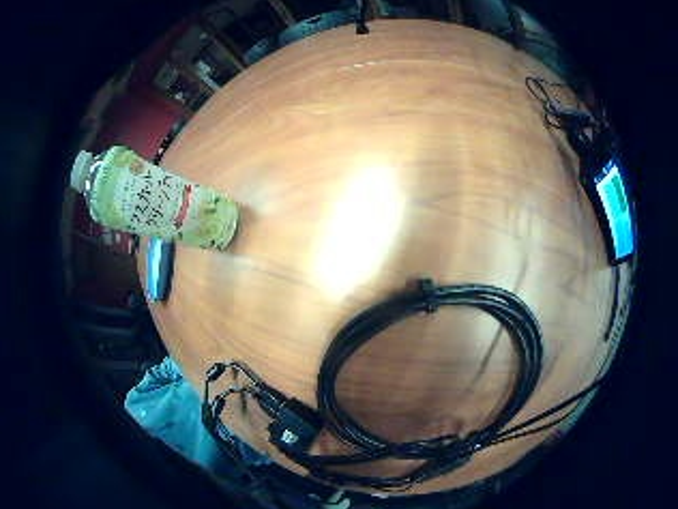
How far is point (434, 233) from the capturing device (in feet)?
0.313

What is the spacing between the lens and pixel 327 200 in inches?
4.99

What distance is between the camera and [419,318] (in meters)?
0.093

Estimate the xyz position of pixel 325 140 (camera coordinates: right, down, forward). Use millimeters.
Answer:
(-14, -112, 137)

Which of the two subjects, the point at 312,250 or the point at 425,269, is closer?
the point at 425,269

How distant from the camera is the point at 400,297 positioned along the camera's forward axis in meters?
0.092

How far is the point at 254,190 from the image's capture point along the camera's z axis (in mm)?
165

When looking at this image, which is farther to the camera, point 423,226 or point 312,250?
point 312,250

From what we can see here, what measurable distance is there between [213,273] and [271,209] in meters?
0.119

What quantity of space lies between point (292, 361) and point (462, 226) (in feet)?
0.540

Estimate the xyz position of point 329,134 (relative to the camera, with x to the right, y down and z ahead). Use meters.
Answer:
(-0.010, -0.120, 0.136)

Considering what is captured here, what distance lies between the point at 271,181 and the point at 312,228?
8.1cm

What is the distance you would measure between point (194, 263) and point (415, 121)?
0.336 m

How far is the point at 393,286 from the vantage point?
101mm

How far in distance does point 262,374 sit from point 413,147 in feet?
0.809

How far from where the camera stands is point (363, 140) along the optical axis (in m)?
0.121

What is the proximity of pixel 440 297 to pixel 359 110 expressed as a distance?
0.597 ft

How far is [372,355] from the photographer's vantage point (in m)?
0.100

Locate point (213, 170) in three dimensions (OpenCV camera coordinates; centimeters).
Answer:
(-23.1, -14.9, 22.4)

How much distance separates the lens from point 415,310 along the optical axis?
0.271 ft

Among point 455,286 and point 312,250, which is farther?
point 312,250
